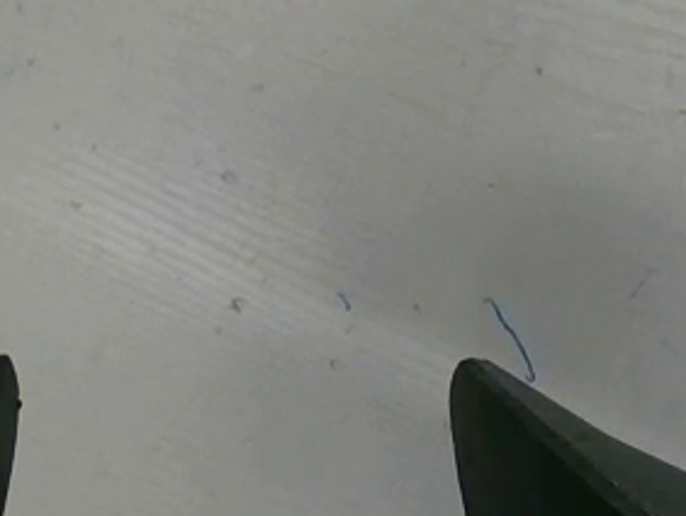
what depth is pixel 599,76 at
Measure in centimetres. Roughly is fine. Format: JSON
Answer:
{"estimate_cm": 24}
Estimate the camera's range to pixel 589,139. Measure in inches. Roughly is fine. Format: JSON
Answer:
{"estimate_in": 9}
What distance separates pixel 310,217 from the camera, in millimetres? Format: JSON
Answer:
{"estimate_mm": 259}
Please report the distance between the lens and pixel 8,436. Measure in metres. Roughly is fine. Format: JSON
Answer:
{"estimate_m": 0.14}
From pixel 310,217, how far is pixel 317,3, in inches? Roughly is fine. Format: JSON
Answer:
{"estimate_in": 2}
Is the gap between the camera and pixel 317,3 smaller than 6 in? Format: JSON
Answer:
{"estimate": false}
